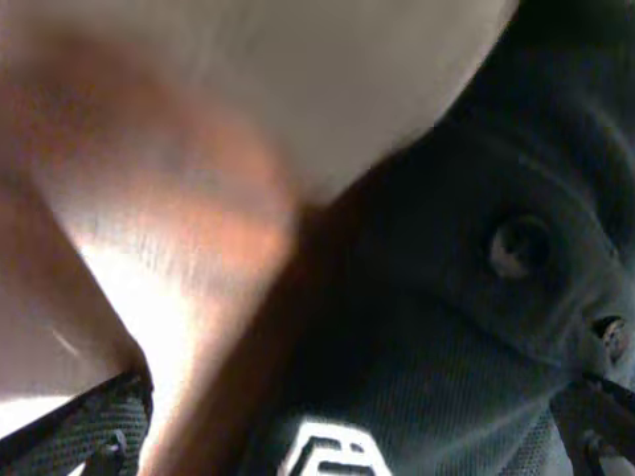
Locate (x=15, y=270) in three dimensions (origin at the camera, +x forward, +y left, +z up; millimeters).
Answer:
(81, 54, -6)

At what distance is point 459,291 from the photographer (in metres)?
0.11

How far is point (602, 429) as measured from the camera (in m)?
0.07

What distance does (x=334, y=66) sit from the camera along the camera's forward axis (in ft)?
0.29

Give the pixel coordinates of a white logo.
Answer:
(322,454)

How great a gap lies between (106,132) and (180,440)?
0.257ft

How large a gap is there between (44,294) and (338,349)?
6.4 centimetres

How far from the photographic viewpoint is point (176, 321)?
98 mm

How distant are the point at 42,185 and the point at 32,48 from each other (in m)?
0.02

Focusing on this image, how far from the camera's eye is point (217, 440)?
0.385ft

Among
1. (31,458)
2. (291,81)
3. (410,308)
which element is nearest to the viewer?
(31,458)

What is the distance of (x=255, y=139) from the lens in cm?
8.9

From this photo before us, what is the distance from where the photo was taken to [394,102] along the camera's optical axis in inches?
3.92

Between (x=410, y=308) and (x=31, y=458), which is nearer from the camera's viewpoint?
(x=31, y=458)

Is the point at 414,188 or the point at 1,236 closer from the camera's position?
the point at 1,236

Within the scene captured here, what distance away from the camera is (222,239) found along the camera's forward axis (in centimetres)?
9.5

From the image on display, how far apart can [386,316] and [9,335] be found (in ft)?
0.26

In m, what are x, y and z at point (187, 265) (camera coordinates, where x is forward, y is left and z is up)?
(0.094, 0.027, -0.006)
